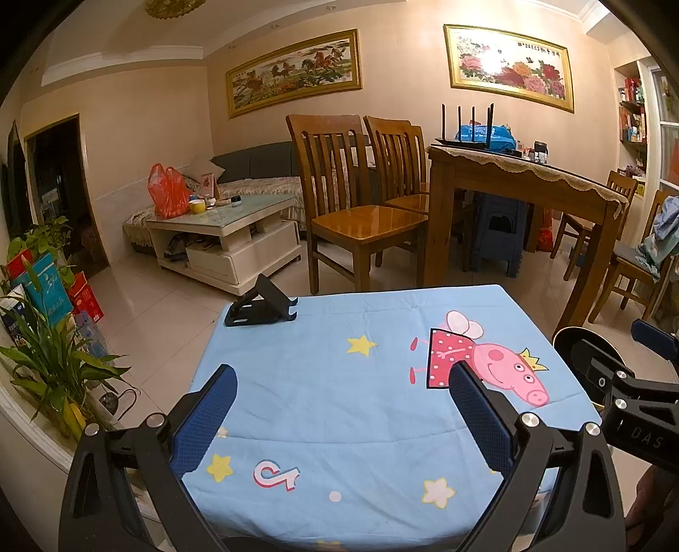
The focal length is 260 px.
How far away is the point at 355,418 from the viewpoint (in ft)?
1.00

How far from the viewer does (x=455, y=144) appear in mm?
812

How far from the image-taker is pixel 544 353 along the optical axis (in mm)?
354

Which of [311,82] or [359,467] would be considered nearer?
[359,467]

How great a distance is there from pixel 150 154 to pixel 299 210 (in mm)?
2394

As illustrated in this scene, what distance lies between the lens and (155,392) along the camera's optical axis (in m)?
0.88

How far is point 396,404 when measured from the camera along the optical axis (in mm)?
320

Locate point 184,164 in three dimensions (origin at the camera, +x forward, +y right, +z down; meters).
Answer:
(2.723, -2.111, -1.728)

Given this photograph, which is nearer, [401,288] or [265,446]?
[265,446]

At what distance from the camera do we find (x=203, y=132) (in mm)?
2796

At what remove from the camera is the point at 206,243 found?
144.1 cm

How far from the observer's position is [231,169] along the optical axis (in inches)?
112.27

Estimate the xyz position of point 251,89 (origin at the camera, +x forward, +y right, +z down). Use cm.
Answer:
(235.5, -112.0, -251.2)

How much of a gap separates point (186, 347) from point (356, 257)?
0.94m

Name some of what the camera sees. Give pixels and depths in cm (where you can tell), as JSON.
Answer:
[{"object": "dining table", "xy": [522, 178], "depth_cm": 68.0}, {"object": "round black bin", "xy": [568, 345]}, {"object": "white coffee table", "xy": [225, 229], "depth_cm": 118.5}, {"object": "black phone stand", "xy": [259, 306], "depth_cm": 50.9}, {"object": "blue cartoon-pig cloth", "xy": [339, 381], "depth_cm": 36.0}, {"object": "orange bag", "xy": [167, 190], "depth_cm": 147.2}]

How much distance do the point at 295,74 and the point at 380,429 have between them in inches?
125.03

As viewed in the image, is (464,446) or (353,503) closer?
(353,503)

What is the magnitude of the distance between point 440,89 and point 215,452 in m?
2.66
